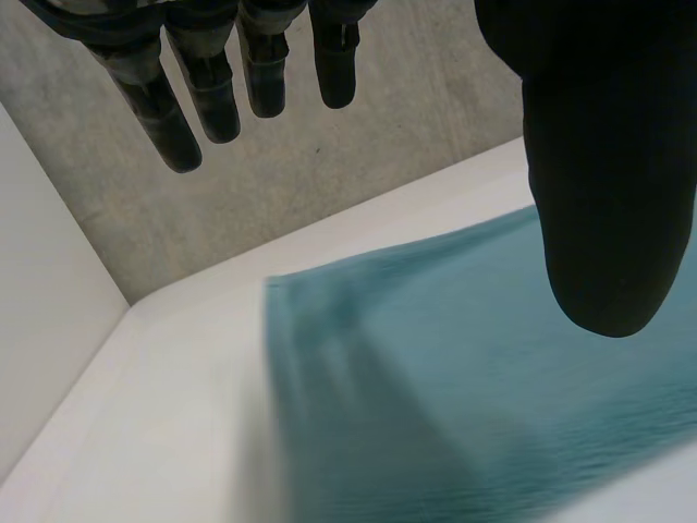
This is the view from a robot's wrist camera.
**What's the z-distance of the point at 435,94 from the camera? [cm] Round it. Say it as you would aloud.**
Sixty-five centimetres.

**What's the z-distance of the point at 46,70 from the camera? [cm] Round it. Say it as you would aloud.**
Fifty-five centimetres.

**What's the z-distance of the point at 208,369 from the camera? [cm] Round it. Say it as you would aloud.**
Thirty-seven centimetres.

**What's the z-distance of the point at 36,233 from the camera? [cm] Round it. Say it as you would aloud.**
Fifty centimetres.

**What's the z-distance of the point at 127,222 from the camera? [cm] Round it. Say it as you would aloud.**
Sixty-two centimetres.

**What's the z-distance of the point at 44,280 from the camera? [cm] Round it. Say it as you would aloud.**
Forty-eight centimetres.

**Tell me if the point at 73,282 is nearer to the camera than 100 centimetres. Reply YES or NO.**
YES.

